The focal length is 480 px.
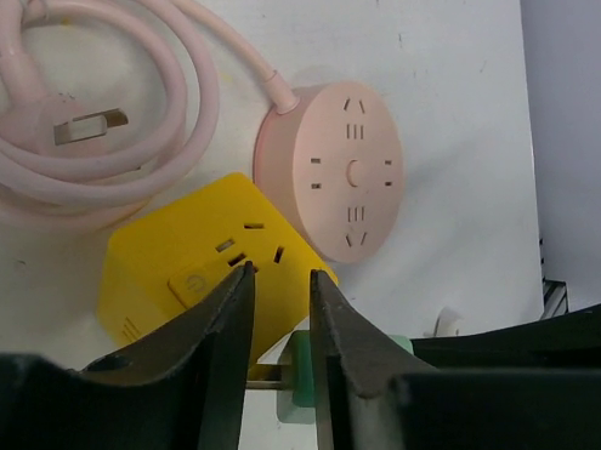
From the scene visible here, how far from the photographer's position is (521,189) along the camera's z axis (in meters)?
0.545

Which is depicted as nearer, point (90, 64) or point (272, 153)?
point (90, 64)

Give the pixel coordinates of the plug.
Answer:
(307, 370)

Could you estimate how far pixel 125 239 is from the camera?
0.146 meters

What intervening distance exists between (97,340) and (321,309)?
12.1 cm

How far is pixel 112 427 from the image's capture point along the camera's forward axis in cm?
4.8

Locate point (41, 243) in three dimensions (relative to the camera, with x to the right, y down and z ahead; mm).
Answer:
(-94, 7, 172)

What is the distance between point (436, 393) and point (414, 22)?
1.216ft

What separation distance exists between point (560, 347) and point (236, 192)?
0.402 ft

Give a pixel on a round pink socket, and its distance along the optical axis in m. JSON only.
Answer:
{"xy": [338, 170], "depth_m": 0.250}

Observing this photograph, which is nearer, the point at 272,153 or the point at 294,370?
the point at 294,370

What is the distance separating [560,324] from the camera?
0.165 meters

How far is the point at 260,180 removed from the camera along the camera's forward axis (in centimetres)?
24.1

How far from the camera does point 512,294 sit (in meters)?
0.540

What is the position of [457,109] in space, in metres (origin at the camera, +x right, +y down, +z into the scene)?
(0.137, -0.101, 0.414)

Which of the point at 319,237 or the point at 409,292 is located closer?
the point at 319,237

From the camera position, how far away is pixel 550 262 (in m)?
0.692

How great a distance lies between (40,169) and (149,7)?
7.5 centimetres

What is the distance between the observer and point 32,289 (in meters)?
0.170

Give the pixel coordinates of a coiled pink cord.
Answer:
(58, 97)
